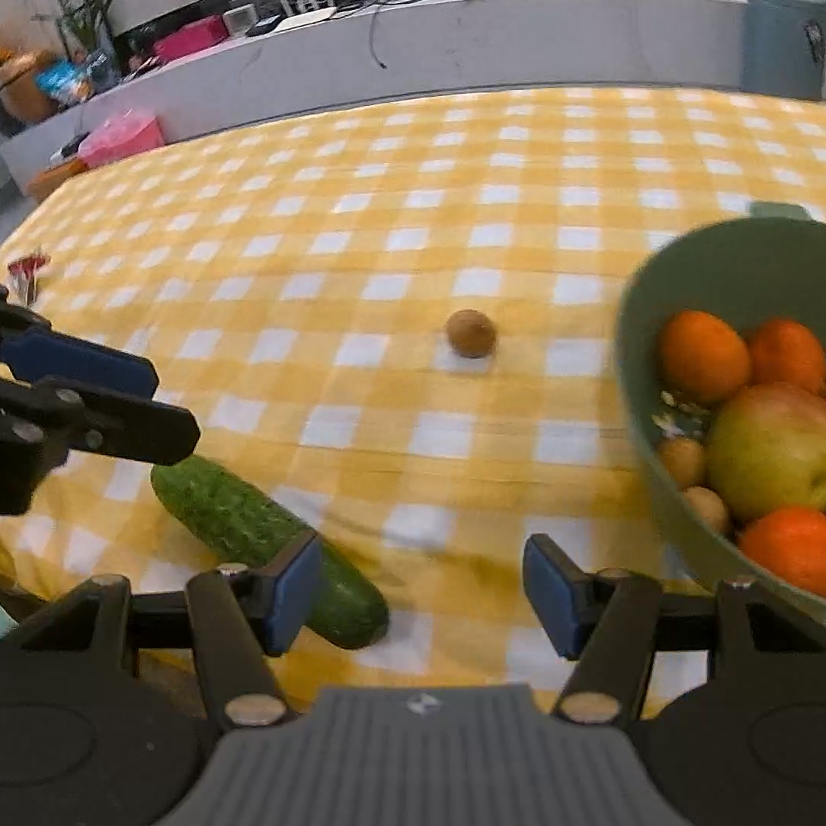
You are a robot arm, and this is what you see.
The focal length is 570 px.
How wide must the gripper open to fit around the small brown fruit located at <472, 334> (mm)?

27 millimeters.

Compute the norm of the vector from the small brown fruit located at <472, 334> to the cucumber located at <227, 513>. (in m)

0.158 meters.

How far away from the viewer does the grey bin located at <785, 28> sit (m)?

1.018 meters.

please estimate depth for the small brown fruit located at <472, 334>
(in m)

0.308 meters.

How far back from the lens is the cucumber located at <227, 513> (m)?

0.244 meters.

